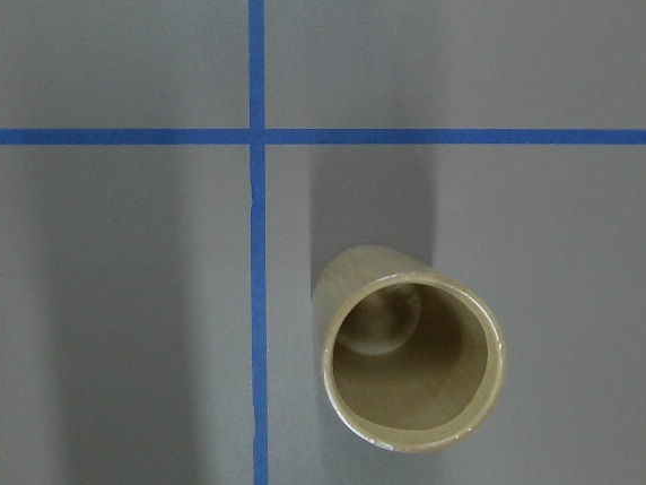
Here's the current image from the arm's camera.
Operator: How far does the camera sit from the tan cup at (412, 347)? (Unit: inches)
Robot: Close to 13.1 inches.
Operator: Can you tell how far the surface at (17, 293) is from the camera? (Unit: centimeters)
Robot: Maybe 33.5 centimeters.
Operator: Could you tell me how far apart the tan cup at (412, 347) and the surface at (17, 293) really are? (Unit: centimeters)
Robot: Roughly 25.7 centimeters in a straight line.
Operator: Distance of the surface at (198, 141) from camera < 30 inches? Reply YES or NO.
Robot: YES
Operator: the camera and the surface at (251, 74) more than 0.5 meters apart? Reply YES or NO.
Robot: NO
